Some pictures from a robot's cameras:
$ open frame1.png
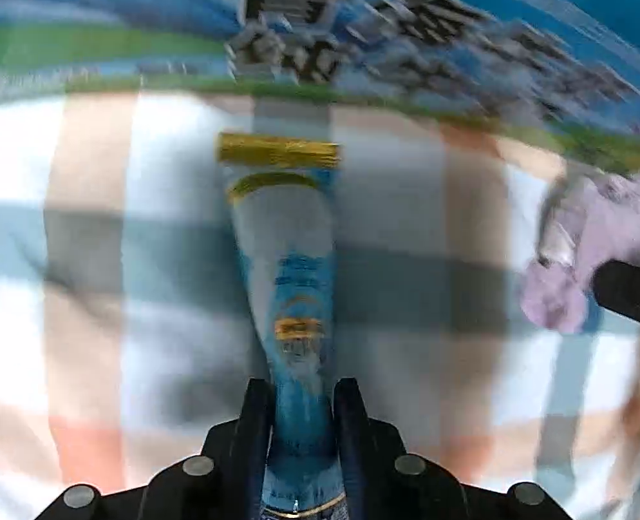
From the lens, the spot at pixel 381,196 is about 0.135 m away.
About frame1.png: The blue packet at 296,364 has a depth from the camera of 0.097 m.
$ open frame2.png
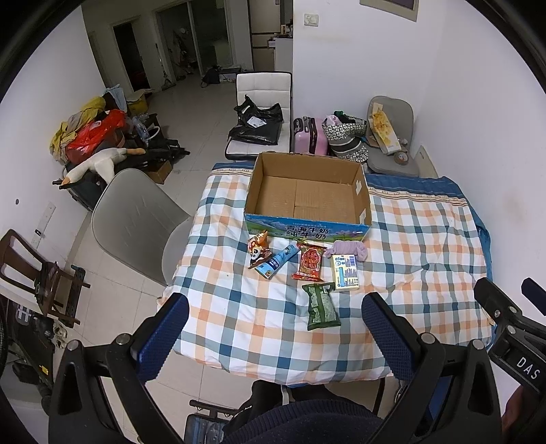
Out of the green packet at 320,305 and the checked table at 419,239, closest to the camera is the green packet.
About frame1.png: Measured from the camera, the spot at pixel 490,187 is 0.145 m away.
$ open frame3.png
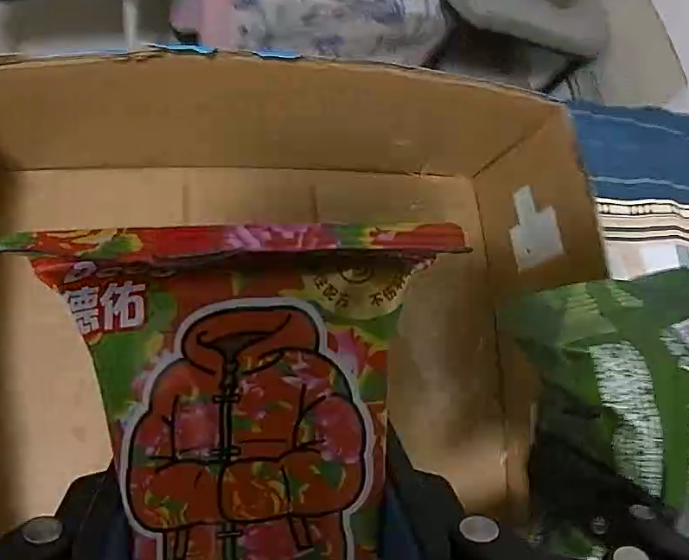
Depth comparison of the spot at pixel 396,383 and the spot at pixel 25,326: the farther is the spot at pixel 396,383.
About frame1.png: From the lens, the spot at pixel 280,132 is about 0.127 m away.
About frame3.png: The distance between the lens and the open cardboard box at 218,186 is 0.307 m.
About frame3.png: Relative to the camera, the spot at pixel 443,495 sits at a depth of 0.090 m.
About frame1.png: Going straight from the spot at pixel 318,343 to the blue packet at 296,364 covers 0.008 m.
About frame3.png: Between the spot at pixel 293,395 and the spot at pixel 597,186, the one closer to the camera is the spot at pixel 293,395.
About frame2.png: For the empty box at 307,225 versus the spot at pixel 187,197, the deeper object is the spot at pixel 187,197.
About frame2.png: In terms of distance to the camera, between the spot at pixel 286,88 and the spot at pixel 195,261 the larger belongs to the spot at pixel 286,88.
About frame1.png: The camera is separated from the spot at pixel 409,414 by 0.136 m.
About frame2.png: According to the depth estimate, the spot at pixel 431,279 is 0.516 m from the camera.
